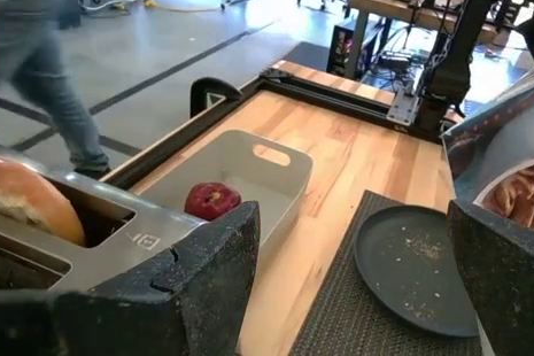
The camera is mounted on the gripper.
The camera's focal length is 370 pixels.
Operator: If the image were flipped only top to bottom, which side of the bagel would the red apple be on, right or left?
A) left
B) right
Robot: B)
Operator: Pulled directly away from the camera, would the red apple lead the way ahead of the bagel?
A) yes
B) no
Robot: A)
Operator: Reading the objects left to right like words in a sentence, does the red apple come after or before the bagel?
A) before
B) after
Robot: B)
